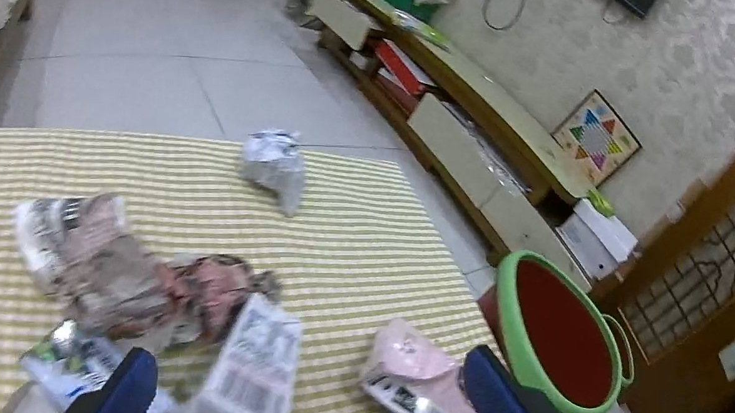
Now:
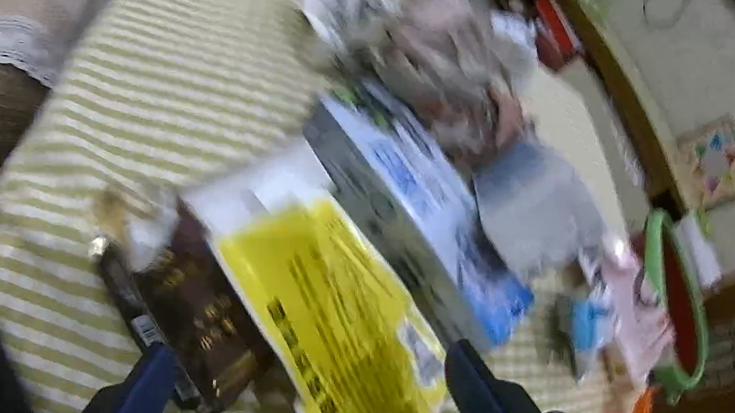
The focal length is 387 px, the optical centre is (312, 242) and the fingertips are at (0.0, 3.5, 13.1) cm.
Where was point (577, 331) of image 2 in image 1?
out of view
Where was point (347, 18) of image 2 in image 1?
[57, 237]
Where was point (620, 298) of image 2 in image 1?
[442, 403]
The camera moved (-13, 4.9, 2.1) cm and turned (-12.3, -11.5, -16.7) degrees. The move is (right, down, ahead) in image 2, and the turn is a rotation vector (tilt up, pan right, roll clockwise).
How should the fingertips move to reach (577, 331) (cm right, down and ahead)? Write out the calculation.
In image 1: out of view, so can't triangulate
Depth: about 19.8 cm
Right of the camera: about 16.8 cm
Down from the camera: about 5.6 cm
Offset = (right, down, depth) - fingertips = (16.8, 5.6, 19.8) - (0.0, 3.5, 13.1) = (16.8, 2.1, 6.7) cm
Would the fingertips close on that exact spot? no
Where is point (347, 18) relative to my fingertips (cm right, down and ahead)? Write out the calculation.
In image 1: (57, 237)
Lens distortion: too large to triangulate
Depth: about 20.7 cm
Right of the camera: about 2.1 cm
Down from the camera: about -13.7 cm
Offset = (right, down, depth) - fingertips = (2.1, -13.7, 20.7) - (0.0, 3.5, 13.1) = (2.1, -17.2, 7.6) cm
Would the fingertips close on that exact spot? no
